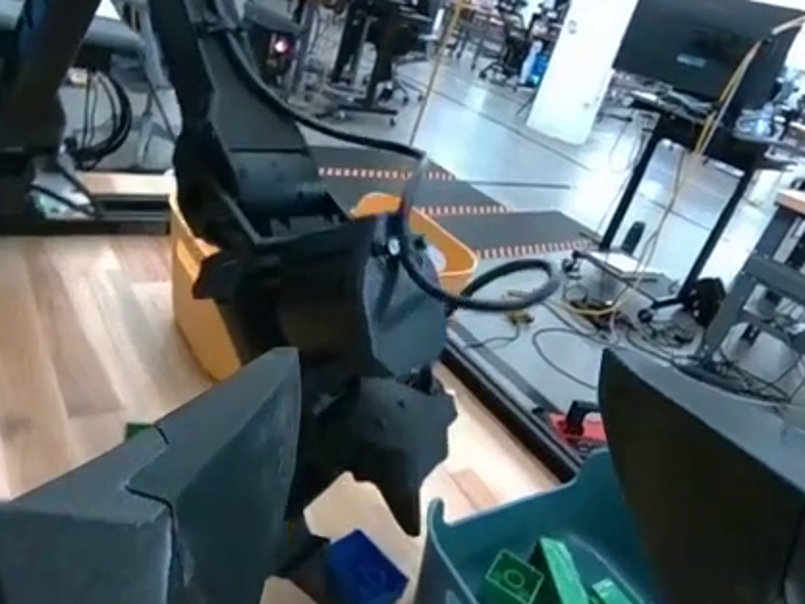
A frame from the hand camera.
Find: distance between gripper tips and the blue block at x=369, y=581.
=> Approx. 316 millimetres.
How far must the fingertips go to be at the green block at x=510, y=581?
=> Approx. 356 millimetres.
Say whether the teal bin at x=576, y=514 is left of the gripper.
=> No.
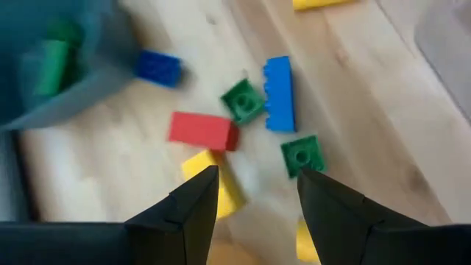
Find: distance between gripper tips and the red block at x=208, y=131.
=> Approx. 121 millimetres.
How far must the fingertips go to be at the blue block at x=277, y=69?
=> Approx. 127 millimetres.
